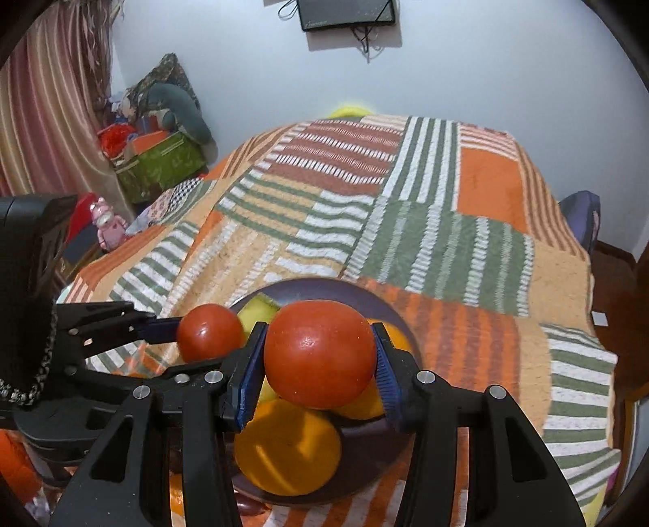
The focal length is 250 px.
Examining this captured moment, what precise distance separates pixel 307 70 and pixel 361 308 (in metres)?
1.178

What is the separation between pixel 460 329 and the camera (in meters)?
0.186

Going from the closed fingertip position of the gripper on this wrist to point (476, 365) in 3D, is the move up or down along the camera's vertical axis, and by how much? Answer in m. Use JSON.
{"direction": "down", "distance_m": 0.040}

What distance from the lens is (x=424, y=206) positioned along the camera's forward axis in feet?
0.958

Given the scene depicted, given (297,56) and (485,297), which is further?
(297,56)

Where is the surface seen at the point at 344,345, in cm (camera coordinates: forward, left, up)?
(8.4, -0.9, -2.7)

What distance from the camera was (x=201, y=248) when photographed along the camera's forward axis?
0.275 m

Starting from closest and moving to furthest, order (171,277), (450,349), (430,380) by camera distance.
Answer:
(430,380) < (450,349) < (171,277)

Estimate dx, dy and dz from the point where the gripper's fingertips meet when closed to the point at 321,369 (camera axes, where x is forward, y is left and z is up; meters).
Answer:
(-0.049, 0.000, 0.002)

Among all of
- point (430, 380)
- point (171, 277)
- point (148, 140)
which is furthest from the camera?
point (148, 140)

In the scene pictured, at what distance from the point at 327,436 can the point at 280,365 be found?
7.0cm

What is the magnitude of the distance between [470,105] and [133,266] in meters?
1.248

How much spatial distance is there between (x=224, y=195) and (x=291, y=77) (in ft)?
3.351

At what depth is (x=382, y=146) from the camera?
0.377 metres

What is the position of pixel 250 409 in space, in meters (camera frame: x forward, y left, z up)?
(0.074, 0.023, -0.048)

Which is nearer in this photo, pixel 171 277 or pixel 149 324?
pixel 149 324

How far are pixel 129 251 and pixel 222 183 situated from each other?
0.206m

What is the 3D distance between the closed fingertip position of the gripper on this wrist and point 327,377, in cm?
4.9

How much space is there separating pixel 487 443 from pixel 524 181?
1.386ft

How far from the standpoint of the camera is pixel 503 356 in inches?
6.11

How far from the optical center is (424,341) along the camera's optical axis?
0.187 metres

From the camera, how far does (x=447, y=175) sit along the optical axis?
316mm

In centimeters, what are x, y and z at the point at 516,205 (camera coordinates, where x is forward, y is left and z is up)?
(26.5, -28.5, 9.0)

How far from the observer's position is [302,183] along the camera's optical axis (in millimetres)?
345

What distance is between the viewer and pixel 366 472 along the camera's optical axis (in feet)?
0.380

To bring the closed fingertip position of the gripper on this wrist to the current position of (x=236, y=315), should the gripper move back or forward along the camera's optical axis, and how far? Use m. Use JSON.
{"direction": "forward", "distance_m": 0.022}

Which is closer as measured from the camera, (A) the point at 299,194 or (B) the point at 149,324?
(B) the point at 149,324
